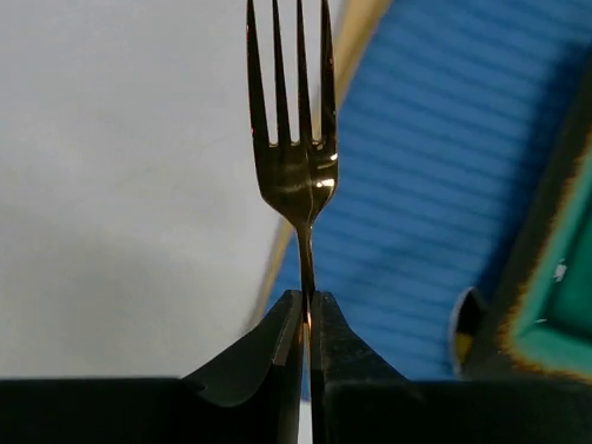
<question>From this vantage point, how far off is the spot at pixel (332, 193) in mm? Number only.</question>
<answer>138</answer>
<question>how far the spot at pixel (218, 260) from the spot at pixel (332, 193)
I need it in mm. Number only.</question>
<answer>145</answer>
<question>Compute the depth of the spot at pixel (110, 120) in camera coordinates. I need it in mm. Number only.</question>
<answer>260</answer>
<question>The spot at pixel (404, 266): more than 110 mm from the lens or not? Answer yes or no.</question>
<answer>yes</answer>
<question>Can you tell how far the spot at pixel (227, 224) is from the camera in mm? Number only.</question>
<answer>266</answer>
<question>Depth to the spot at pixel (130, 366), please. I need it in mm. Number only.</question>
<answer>275</answer>
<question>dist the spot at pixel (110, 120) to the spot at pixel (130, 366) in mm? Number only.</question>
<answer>142</answer>
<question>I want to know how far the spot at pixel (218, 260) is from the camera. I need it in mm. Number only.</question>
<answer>268</answer>
